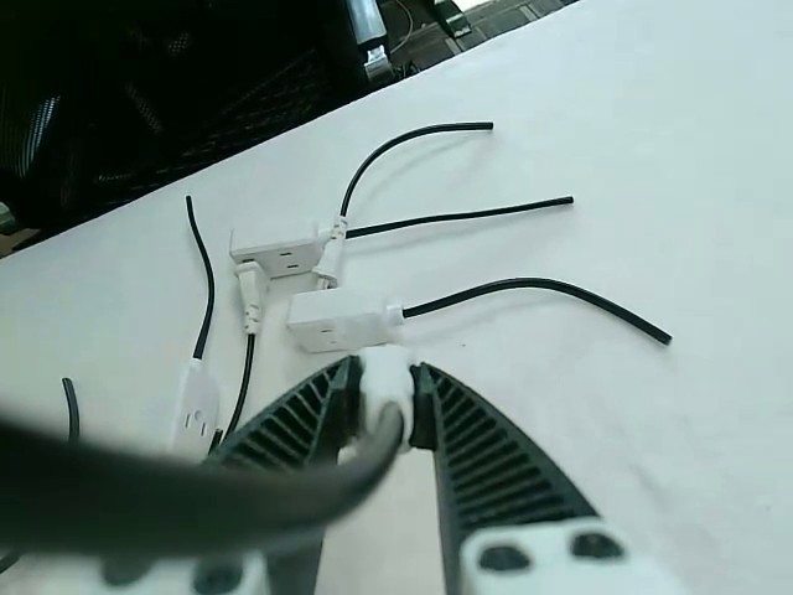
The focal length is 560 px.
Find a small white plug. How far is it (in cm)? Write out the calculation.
Location: (254, 282)
Edge pixels: (249, 261), (260, 327)
Apparent size = √((260 − 249)² + (327 − 261)²) = 67 px
Physical size ≈ 3.8 cm
Distance = focal length × physical size / apparent size = 560 × 3.8 / 67 = 31.8 cm
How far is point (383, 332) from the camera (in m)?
0.273
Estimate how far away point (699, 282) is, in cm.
25.5
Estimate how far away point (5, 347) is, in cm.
35.5
